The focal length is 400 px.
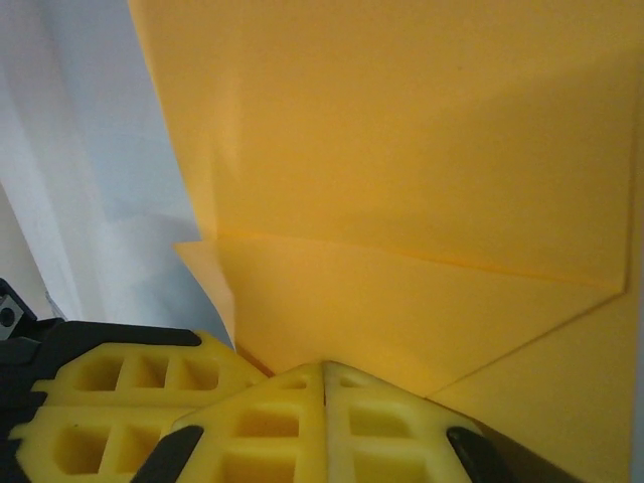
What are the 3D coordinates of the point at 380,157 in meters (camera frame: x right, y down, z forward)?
(0.009, -0.013, 0.061)

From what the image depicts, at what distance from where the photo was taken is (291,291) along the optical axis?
9.1cm

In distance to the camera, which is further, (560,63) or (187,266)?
(187,266)

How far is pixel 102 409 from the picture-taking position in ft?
0.303

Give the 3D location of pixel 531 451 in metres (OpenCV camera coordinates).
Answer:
(0.033, 0.032, 0.061)

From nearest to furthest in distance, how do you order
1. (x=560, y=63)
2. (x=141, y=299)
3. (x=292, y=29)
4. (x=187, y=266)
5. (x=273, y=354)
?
(x=560, y=63)
(x=292, y=29)
(x=273, y=354)
(x=187, y=266)
(x=141, y=299)

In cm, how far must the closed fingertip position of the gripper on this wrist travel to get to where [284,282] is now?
2.6

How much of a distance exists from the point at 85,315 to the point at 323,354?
14.73 inches

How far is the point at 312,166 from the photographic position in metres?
0.073

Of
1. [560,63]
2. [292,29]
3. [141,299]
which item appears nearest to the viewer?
[560,63]

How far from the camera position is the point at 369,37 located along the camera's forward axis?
56 millimetres

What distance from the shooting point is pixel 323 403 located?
2.81 inches

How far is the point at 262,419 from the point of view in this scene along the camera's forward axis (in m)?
0.072

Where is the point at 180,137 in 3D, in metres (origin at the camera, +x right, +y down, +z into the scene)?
(-0.037, -0.028, 0.105)

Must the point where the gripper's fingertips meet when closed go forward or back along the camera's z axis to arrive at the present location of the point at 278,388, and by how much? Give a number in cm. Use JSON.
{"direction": "back", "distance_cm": 1.7}

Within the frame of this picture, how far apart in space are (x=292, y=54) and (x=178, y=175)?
2.53 inches

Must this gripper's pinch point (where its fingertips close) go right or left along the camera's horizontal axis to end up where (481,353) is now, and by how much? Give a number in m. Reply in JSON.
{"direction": "right", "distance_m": 0.023}

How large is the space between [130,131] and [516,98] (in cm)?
12.5

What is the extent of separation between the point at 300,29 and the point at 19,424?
0.330 ft

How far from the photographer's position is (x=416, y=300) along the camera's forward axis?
0.216 feet

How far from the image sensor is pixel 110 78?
0.428ft

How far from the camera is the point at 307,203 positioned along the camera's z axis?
77 mm

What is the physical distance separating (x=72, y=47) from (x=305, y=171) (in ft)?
0.426

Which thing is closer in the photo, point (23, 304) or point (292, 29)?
point (292, 29)

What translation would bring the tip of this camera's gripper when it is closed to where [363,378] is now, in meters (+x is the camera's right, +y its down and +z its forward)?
(0.008, -0.005, -0.013)

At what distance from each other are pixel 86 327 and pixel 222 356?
3.9 centimetres

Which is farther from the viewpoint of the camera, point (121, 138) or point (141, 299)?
point (141, 299)
